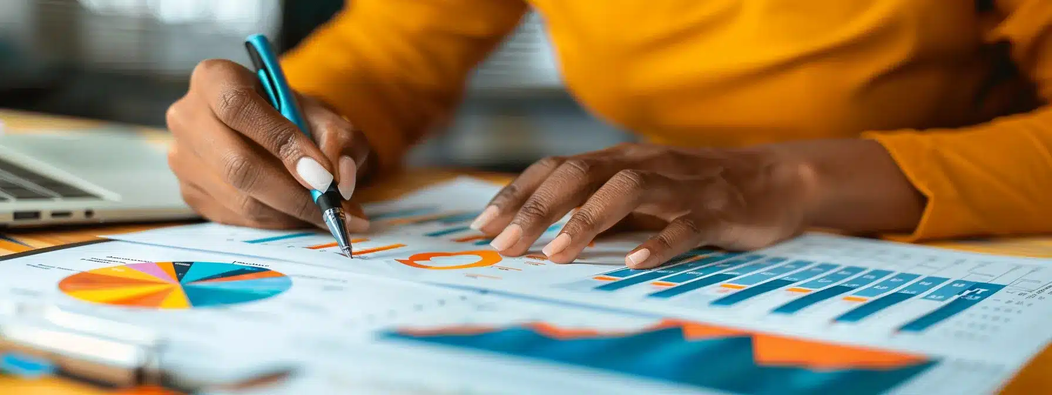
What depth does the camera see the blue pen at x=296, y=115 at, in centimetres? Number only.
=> 61.7
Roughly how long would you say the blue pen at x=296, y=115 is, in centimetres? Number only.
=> 13.0
